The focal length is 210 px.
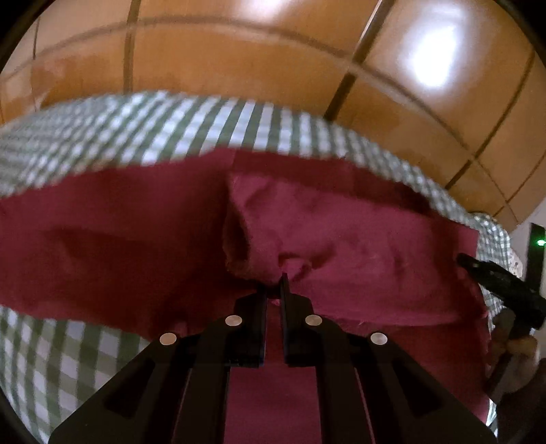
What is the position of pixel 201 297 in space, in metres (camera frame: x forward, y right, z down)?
(0.122, -0.044, 0.043)

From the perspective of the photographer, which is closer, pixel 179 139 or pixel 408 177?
pixel 179 139

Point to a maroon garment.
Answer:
(358, 245)

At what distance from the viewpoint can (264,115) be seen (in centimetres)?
25.9

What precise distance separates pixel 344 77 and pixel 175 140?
241 mm

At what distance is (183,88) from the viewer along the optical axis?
0.791ft

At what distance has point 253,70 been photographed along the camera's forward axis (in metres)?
0.228

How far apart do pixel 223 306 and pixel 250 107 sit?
264 millimetres

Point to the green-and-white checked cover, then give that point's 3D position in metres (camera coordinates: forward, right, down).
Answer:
[136, 130], at (0.184, -0.156, -0.113)

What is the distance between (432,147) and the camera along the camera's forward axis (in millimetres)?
300

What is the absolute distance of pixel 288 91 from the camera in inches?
10.04

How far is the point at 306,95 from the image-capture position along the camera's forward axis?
259mm

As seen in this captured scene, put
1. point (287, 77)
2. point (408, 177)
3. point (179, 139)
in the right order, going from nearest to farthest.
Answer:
point (179, 139), point (287, 77), point (408, 177)

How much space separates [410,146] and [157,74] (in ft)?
1.468

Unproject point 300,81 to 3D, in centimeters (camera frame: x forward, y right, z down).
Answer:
(24.1, 3.9, -20.7)

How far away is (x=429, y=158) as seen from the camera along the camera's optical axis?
1.067 feet

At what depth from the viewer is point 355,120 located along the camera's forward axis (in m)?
0.287

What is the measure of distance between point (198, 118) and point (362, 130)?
0.256m

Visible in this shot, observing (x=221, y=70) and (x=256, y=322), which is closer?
(x=256, y=322)
